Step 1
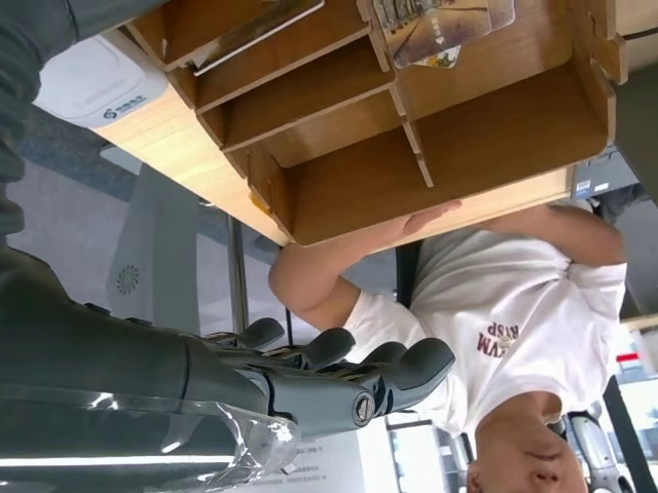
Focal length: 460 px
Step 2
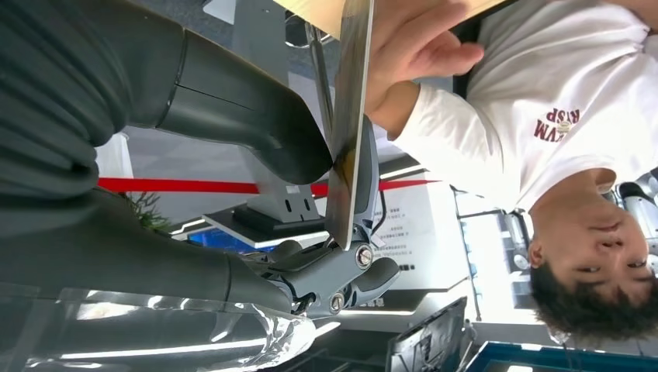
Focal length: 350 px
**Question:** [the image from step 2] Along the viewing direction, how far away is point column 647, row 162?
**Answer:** 71.0 centimeters

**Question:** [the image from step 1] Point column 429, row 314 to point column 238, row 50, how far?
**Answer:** 74.9 centimeters

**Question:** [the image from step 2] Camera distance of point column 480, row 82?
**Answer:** 74.1 centimeters

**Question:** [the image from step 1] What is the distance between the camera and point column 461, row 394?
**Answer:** 88.0 centimeters

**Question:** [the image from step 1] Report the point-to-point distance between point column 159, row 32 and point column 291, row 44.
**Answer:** 6.5 centimeters

